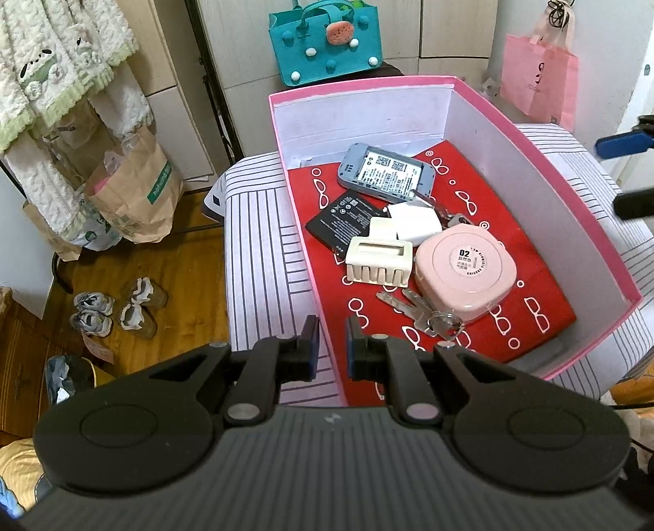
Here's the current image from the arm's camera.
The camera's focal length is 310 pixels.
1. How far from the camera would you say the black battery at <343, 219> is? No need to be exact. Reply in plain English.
From the viewpoint of this photo, the black battery at <343, 219> is 28 centimeters away.
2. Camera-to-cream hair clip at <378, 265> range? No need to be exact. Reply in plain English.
The range from the camera to the cream hair clip at <378, 265> is 23 centimeters.
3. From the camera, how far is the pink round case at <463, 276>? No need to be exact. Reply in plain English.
The pink round case at <463, 276> has a depth from the camera of 21 centimeters.
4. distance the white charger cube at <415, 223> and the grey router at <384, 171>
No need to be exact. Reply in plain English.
The straight-line distance between the white charger cube at <415, 223> and the grey router at <384, 171> is 8 centimeters.
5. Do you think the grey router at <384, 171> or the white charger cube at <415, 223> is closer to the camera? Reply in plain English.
Between the grey router at <384, 171> and the white charger cube at <415, 223>, the one closer to the camera is the white charger cube.
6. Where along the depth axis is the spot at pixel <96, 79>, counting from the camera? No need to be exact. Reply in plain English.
The photo places the spot at pixel <96, 79> at a depth of 55 centimeters.
